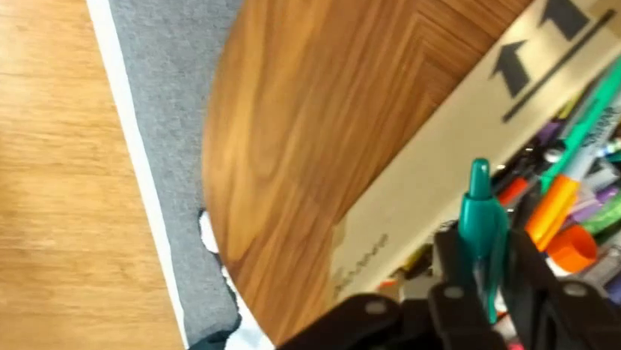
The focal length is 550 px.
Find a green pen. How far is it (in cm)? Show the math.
Location: (477, 217)
Edges: (461, 241), (508, 241)
Size in pixels = 508 − 461 = 47 px
Actual size ≈ 1.4 cm
Distance from the camera = focal length × actual size / size in pixels = 550 × 1.4 / 47 = 16.4 cm
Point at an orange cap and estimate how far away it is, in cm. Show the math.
Location: (571, 248)
Edges: (558, 231), (584, 269)
Size in pixels = √((584 − 558)² + (269 − 231)²) = 46 px
Actual size ≈ 2.8 cm
Distance from the camera = focal length × actual size / size in pixels = 550 × 2.8 / 46 = 33.5 cm
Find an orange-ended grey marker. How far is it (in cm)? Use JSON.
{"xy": [554, 208], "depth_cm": 31.8}
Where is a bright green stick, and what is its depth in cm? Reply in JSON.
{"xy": [601, 103], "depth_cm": 27.9}
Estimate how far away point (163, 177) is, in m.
0.947
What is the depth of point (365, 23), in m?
0.303
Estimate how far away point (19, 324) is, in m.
1.804
